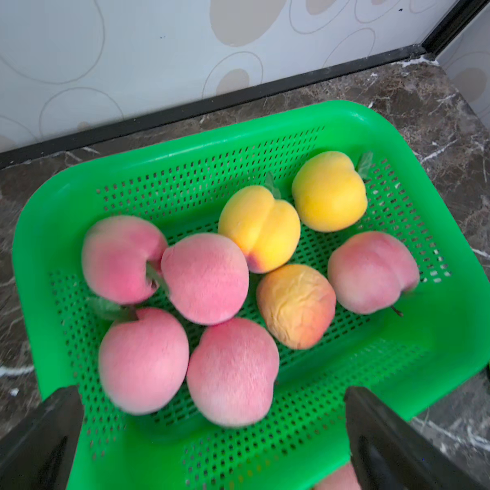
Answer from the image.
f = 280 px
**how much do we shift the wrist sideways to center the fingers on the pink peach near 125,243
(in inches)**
My estimate is 2.8 in to the left.

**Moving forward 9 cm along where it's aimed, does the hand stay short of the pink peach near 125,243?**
Yep

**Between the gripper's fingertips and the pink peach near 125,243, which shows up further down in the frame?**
In the frame, the gripper's fingertips appear further down.

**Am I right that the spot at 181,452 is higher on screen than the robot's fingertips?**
Nope.

